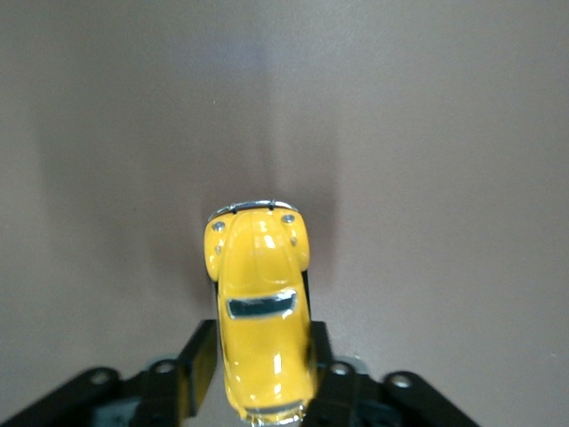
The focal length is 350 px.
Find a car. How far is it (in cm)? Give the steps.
Pixel: (262, 311)
Endpoints: (217, 316), (310, 309)
Size in pixels = sqrt((310 - 217)^2 + (316 - 309)^2) = 93 px
True size ≈ 3.9 cm
Depth = focal length * true size / size in pixels = 350 * 3.9 / 93 = 14.7 cm
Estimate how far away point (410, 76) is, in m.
0.158
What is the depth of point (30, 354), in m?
0.165
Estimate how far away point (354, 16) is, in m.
0.153
